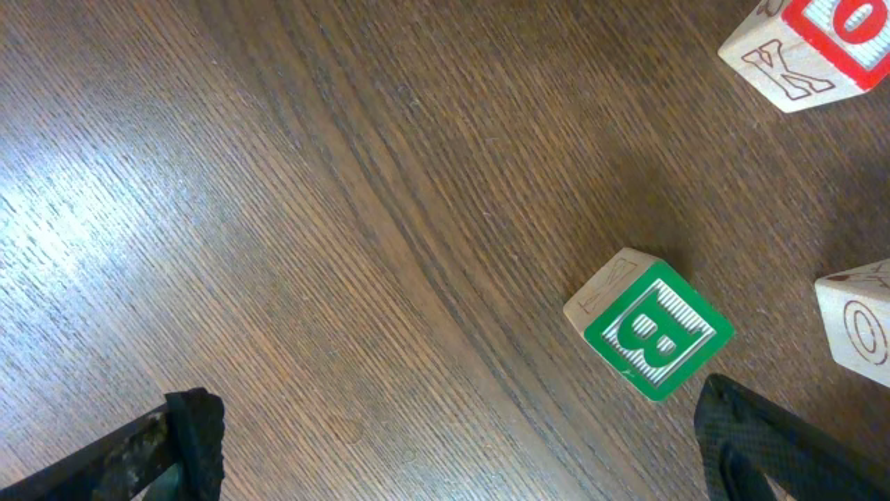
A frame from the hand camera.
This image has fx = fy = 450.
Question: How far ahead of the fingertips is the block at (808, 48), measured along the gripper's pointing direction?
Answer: 2.3 inches.

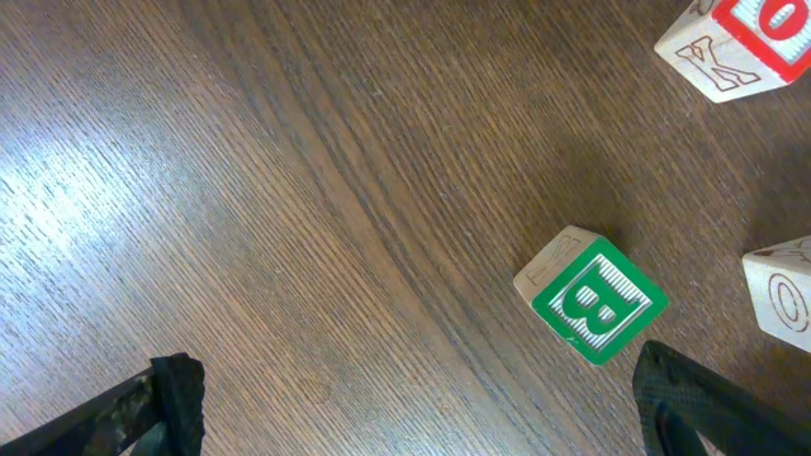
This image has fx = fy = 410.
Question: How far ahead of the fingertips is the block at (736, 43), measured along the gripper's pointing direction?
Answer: 2.3 inches.

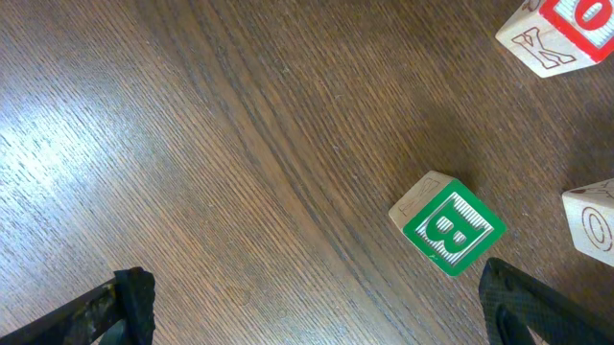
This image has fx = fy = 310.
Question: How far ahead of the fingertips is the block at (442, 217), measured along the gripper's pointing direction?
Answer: 2.4 inches.

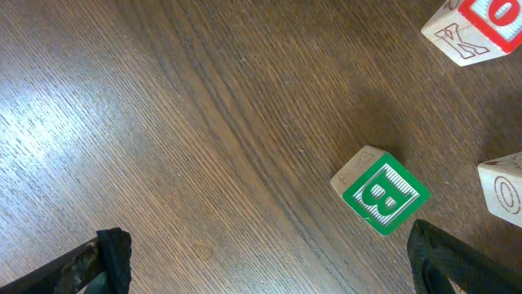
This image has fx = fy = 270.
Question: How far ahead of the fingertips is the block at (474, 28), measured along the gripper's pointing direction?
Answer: 2.2 inches.

